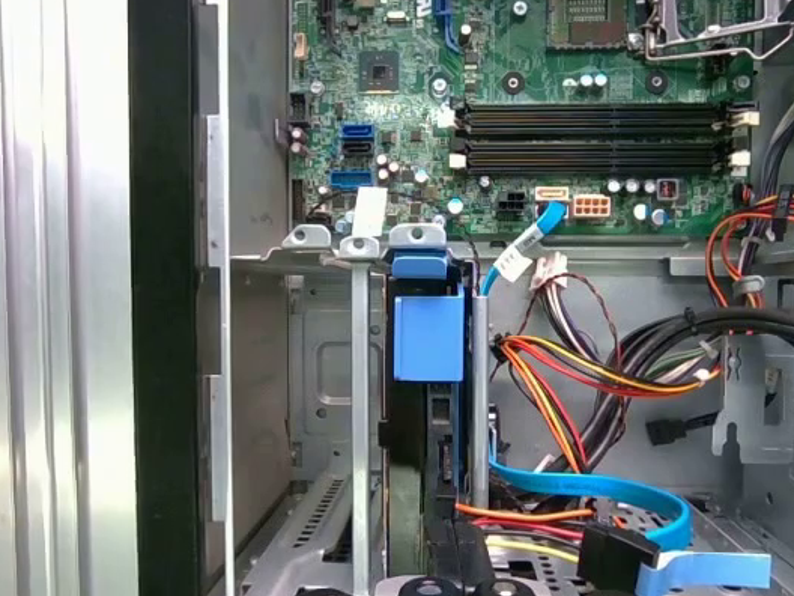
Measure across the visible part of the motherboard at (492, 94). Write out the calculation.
Real size: about 24.4 cm
Opposite edges: (290, 94), (752, 94)
Size in the image = 752 - 290 = 462 px
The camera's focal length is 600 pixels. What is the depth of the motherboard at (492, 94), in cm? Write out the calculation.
Depth = focal length * real size / size in the image = 600 * 24.4 / 462 = 31.7 cm
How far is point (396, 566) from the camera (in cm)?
19.2
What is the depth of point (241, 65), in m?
0.26
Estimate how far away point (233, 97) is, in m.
0.25
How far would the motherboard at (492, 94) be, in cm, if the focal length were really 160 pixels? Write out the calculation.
Depth = focal length * real size / size in the image = 160 * 24.4 / 462 = 8.5 cm
